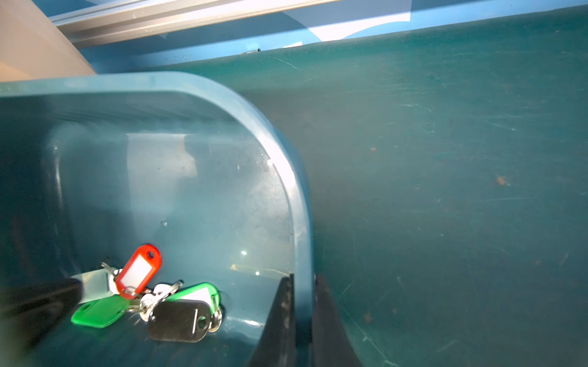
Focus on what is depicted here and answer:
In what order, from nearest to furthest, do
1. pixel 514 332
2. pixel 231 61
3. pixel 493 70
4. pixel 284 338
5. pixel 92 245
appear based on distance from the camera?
1. pixel 284 338
2. pixel 514 332
3. pixel 92 245
4. pixel 493 70
5. pixel 231 61

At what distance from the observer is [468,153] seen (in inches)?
6.90

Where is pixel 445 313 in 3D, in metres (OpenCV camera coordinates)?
(0.098, 0.081, 0.132)

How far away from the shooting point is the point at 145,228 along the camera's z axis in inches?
5.89

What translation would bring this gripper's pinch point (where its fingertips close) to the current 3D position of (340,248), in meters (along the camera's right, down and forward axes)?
(0.032, 0.001, 0.067)

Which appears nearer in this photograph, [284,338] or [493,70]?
[284,338]

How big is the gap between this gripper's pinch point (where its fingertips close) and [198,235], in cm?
8.7

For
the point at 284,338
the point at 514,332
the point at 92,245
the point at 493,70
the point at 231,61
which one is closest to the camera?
the point at 284,338

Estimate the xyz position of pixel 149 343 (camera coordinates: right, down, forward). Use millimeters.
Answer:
(-98, 106, 140)

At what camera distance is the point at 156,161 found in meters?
0.139

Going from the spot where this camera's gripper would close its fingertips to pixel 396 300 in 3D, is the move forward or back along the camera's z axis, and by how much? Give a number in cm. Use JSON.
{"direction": "forward", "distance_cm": 4.5}

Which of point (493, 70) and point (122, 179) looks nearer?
point (122, 179)

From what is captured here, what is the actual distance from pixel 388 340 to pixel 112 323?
191 mm

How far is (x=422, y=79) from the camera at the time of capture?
22.0 centimetres

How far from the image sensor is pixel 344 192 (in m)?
0.181

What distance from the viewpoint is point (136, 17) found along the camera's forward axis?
25.3 centimetres

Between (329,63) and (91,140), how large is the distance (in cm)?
25.0

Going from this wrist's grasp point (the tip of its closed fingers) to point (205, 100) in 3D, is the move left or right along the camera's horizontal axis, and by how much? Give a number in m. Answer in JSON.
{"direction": "left", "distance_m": 0.036}

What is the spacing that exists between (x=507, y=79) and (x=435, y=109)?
7.5 cm

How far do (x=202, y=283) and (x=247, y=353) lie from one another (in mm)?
52

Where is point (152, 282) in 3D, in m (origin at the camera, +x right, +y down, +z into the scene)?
(-0.105, 0.073, 0.154)

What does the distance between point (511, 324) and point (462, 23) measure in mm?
293

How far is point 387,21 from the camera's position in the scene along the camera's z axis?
0.859ft

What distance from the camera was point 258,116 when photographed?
0.072 metres

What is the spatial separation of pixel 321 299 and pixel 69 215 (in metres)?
0.200

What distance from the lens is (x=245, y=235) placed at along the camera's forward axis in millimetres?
137
